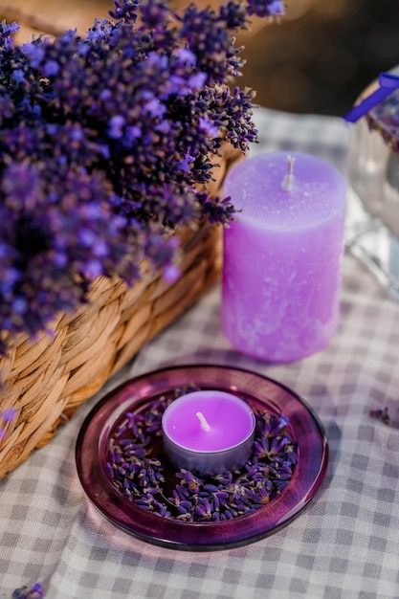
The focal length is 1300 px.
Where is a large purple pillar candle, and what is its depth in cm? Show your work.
Position in the image: (282, 255)
Opposite edges: (277, 361), (290, 154)
Span in the image = √((290 - 277)² + (361 - 154)²) = 207 px
Physical span ≈ 9.4 cm
Depth = focal length × physical span / span in the image = 1300 × 9.4 / 207 = 59.0 cm
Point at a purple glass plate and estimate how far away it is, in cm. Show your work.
Position in the image: (206, 530)
Opposite edges: (76, 457), (326, 455)
Span in the image = √((326 - 76)² + (457 - 455)²) = 250 px
Physical span ≈ 10.6 cm
Depth = focal length × physical span / span in the image = 1300 × 10.6 / 250 = 55.1 cm
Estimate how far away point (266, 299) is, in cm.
59.5
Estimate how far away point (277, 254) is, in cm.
58.0
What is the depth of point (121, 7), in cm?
50.3
